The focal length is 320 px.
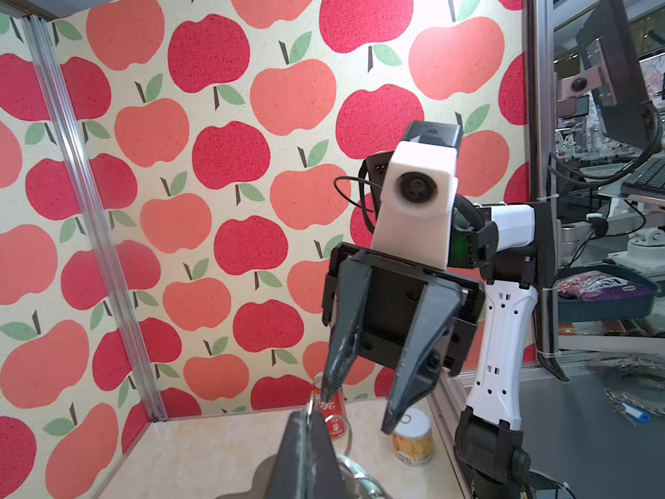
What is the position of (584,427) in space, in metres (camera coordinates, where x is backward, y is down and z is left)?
(-0.636, 0.309, -0.465)

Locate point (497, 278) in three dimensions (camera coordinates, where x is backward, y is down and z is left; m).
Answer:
(-0.516, 0.041, -0.253)

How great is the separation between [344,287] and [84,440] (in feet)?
2.63

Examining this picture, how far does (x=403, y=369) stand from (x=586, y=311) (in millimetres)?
838

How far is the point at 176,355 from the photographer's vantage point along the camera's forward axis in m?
0.85

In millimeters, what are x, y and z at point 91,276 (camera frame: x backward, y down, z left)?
(-735, 62, 598)

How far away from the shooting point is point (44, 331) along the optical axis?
0.60 meters

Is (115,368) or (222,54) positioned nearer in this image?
(222,54)

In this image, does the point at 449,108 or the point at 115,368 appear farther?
the point at 115,368

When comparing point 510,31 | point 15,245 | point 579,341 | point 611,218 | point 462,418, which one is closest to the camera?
point 462,418

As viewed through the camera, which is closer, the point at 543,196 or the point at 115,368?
the point at 543,196

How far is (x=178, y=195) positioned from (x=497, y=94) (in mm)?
746

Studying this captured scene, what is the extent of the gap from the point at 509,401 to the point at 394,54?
629 millimetres

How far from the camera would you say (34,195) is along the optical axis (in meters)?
0.62

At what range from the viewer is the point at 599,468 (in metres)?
0.56

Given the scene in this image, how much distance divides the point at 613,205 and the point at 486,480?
0.61m

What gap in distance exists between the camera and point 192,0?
2.134ft

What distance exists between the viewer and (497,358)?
498 mm

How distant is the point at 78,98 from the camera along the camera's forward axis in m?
0.71

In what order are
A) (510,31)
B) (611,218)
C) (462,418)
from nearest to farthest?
1. (462,418)
2. (510,31)
3. (611,218)

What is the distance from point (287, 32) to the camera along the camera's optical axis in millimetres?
662

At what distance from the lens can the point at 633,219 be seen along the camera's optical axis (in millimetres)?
721

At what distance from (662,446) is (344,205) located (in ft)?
2.23
